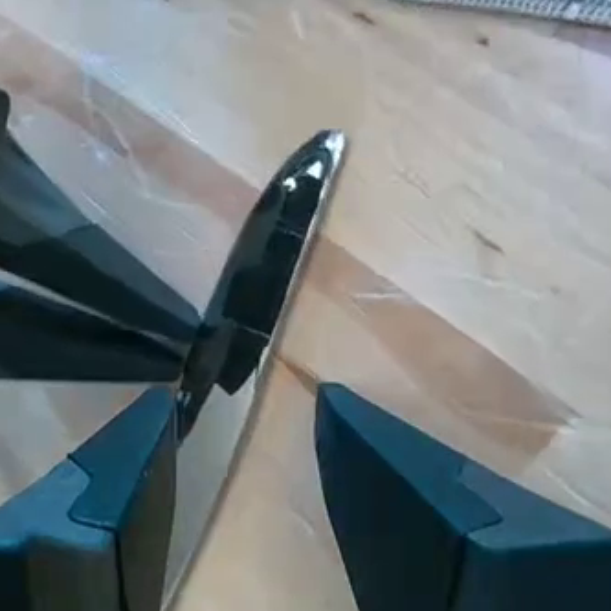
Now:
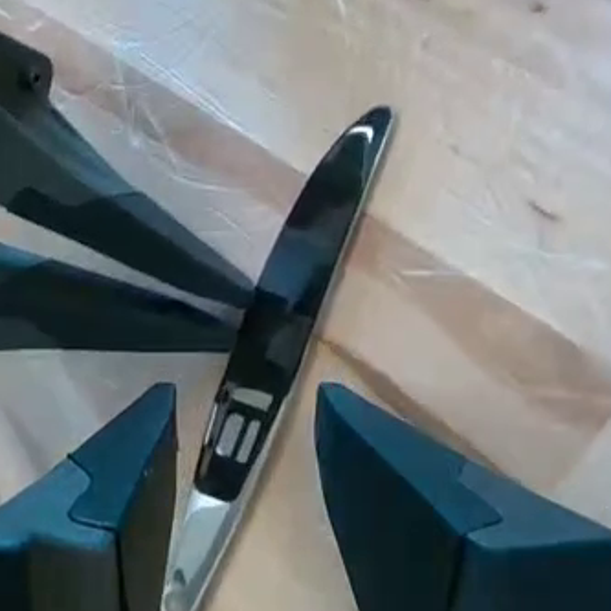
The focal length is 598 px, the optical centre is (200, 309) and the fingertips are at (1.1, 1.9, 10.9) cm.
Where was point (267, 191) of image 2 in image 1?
[227, 211]
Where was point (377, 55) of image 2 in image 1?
[332, 79]
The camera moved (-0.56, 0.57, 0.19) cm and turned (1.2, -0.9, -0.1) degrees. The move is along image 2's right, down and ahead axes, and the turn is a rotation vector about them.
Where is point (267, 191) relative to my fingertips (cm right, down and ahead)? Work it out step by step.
In image 1: (227, 211)
Lens distortion: small
With the camera's turn undone = (227, 211) rotated by (-1.2, 0.9, 0.1) degrees = (236, 224)
Parallax in y = 224 - 191 = 33 px
Pixels from centre = 224 - 309 = -85 px
Depth = (focal length × move down - pixels from centre × move ahead) / parallax = (598 × 0.57 - (-85) × 0.19) / 33 = (340.86 - (-16.15)) / 33 = 357.01 / 33 = 10.8 cm
Right of the camera = (x - centre x) × depth / focal length = (267 - 200) × 10.8 / 598 = 1.2 cm
Down from the camera = (y - centre y) × depth / focal length = (191 - 309) × 10.8 / 598 = -2.1 cm
From the fingertips = (right, down, depth) - fingertips = (1.2, -2.1, 10.8) - (1.1, 1.9, 10.9) = (0.1, -4.0, -0.1) cm
Between the fingers? no
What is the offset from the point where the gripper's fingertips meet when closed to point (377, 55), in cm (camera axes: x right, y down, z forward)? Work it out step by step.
In image 1: (332, 79)
Lens distortion: small
With the camera's turn undone = (332, 79) rotated by (-1.2, 0.9, 0.1) degrees = (341, 93)
Parallax in y = 93 - 55 = 38 px
Pixels from centre = 93 - 309 = -216 px
Depth = (focal length × move down - pixels from centre × move ahead) / parallax = (598 × 0.57 - (-216) × 0.19) / 38 = (340.86 - (-41.04)) / 38 = 381.9 / 38 = 10.0 cm
Right of the camera = (x - centre x) × depth / focal length = (377 - 200) × 10.0 / 598 = 3.0 cm
Down from the camera = (y - centre y) × depth / focal length = (55 - 309) × 10.0 / 598 = -4.2 cm
From the fingertips = (right, down, depth) - fingertips = (3.0, -4.2, 10.0) - (1.1, 1.9, 10.9) = (1.9, -6.1, -0.9) cm
Between the fingers? no
